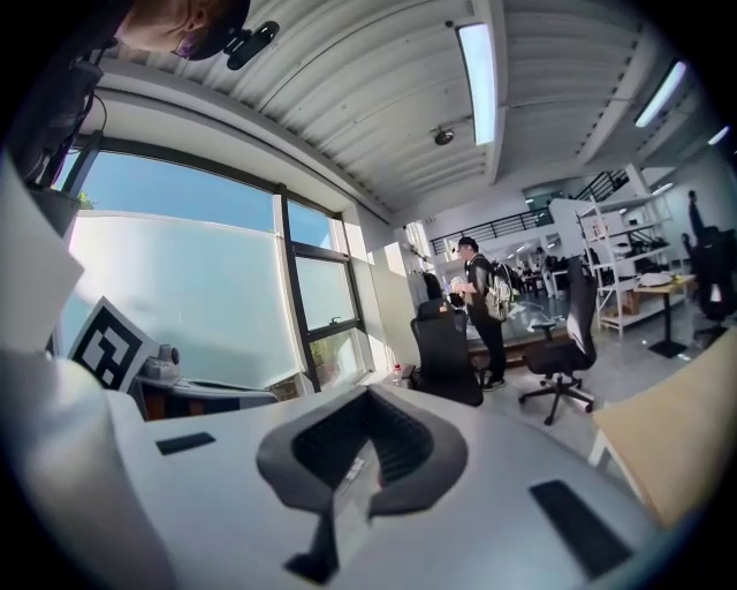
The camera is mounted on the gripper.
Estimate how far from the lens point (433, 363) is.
1.43 m
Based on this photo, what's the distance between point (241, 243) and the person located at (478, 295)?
2.19 m
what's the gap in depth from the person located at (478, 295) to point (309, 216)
0.26 m
